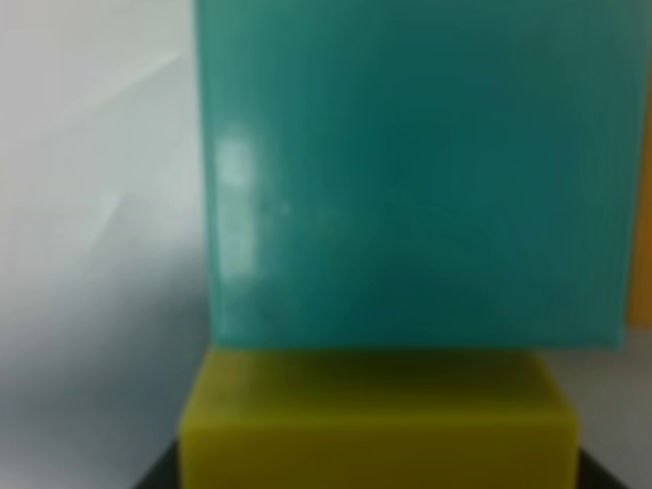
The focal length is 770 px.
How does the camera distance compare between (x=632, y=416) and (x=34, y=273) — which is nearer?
(x=632, y=416)

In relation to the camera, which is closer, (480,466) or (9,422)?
(480,466)

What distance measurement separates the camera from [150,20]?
0.12m

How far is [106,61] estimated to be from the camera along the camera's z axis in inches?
4.82

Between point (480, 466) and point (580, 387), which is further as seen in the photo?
point (580, 387)

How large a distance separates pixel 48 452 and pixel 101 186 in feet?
0.17

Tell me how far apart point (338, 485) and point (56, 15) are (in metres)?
0.08

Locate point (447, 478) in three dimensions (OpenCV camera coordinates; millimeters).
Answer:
(15, 28, 93)

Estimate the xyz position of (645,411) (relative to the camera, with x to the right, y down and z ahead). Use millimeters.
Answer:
(56, 29, 136)

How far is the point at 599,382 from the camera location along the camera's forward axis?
0.442ft

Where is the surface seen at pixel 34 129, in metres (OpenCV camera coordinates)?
(-0.047, -0.019, 0.126)

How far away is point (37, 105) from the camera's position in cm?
12.5

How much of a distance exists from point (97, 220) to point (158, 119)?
0.02 m

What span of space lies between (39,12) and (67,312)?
0.162ft

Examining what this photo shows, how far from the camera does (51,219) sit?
0.13 meters

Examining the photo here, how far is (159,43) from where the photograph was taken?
12.2 centimetres

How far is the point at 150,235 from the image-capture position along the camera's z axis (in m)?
0.13

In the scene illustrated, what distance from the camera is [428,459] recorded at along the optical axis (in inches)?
3.64

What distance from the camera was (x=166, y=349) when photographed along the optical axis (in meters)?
0.13

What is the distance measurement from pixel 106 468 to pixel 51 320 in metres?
0.04
